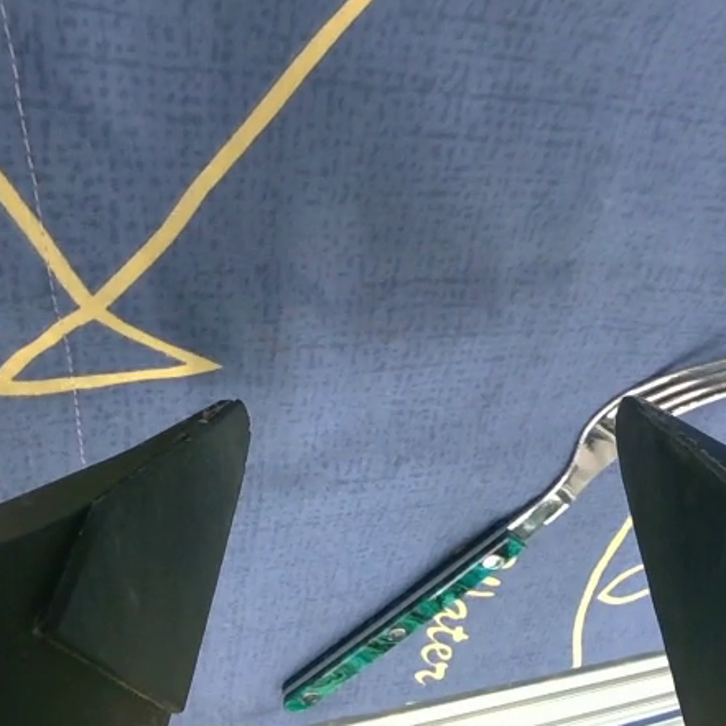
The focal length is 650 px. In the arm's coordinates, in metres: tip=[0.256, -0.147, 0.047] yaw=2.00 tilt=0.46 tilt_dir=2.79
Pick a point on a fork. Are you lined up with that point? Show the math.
Fork: at (677, 392)
Spot straight below the gripper: (395, 352)
Gap right in the picture ≈ 0.095 m
Gap up in the picture ≈ -0.035 m
Picture right, in the arm's axes = (cos(yaw), sin(yaw)) = (cos(2.00), sin(2.00)) = (-0.416, 0.909)
Picture up, in the arm's axes = (-sin(yaw), cos(yaw)) = (-0.909, -0.416)
Move = gap right × picture right + gap up × picture up = 0.095 × (-0.416, 0.909) + (-0.035) × (-0.909, -0.416) = (-0.008, 0.101) m
New position = tip + move = (0.256, -0.147) + (-0.008, 0.101) = (0.248, -0.046) m
Distance to move = √((-0.008)² + 0.101²) = 0.101 m
Lined up (within 0.02 m)? 0.101 ≥ 0.02, so no
